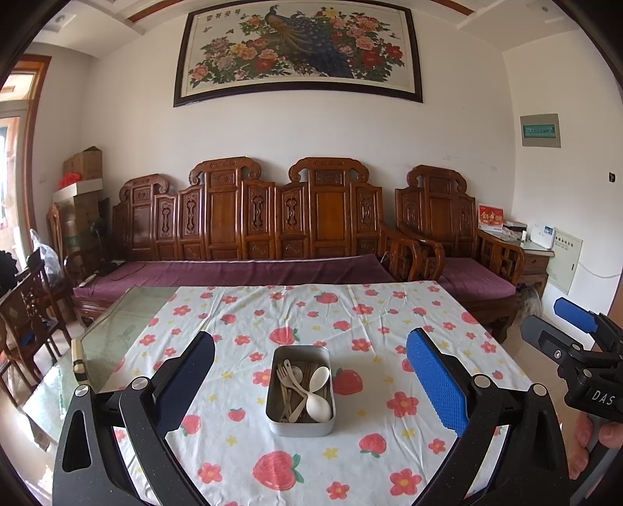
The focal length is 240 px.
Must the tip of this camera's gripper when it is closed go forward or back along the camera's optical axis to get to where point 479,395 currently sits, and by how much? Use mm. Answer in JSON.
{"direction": "back", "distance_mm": 73}

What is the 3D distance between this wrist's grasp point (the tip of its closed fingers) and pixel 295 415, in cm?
34.8

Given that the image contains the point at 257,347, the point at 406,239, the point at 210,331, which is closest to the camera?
the point at 257,347

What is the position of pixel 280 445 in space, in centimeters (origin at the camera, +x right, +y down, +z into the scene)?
(-5.4, 31.8, 33.3)

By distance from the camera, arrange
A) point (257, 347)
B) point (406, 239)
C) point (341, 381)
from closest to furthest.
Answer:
point (341, 381)
point (257, 347)
point (406, 239)

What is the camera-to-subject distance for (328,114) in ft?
4.477

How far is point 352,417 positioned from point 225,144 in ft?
5.395

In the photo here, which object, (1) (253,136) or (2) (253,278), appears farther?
(1) (253,136)

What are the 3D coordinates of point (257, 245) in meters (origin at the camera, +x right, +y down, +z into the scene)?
(-0.350, -0.129, 1.523)

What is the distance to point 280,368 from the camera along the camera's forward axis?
481 millimetres

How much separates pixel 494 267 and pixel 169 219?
7.541 feet

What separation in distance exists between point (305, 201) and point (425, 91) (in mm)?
1257

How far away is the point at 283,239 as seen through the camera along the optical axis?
1520mm

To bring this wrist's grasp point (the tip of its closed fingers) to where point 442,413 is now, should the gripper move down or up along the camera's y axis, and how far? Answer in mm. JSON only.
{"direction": "down", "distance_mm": 23}

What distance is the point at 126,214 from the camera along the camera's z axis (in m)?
1.456

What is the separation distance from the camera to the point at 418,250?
0.991 metres

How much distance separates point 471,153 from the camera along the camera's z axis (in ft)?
4.661

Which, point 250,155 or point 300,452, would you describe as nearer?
point 300,452

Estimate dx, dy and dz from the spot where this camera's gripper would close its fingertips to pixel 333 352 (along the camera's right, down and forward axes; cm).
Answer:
(5.7, 18.6, 44.7)

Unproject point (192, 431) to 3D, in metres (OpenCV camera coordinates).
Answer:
(-0.227, 0.317, 0.334)

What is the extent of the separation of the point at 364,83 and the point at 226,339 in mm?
1689

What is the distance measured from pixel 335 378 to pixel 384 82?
69.47 inches

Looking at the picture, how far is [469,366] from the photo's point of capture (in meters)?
0.475

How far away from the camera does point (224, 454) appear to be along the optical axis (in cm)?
30.0

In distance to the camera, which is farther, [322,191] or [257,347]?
[322,191]

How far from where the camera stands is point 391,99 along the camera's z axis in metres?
1.315

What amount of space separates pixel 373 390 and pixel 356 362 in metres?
0.096
